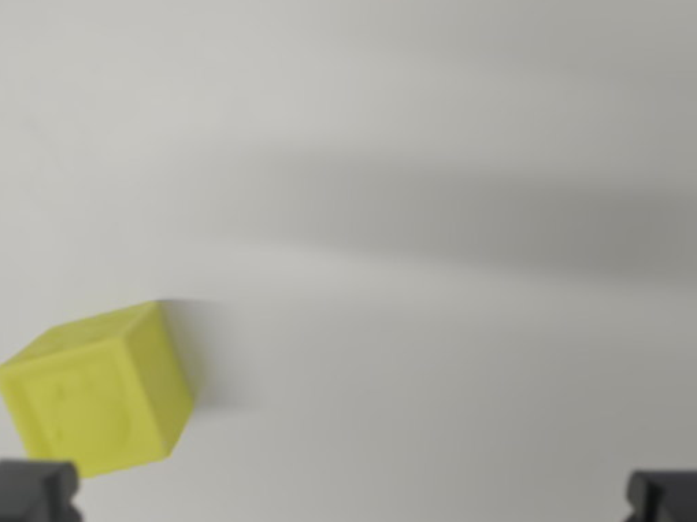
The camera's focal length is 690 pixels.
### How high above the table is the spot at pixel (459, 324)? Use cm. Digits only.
0.0

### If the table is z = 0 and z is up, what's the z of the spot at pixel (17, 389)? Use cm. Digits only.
5.3

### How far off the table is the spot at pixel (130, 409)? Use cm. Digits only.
5.1

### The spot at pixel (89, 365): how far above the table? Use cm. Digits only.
5.1

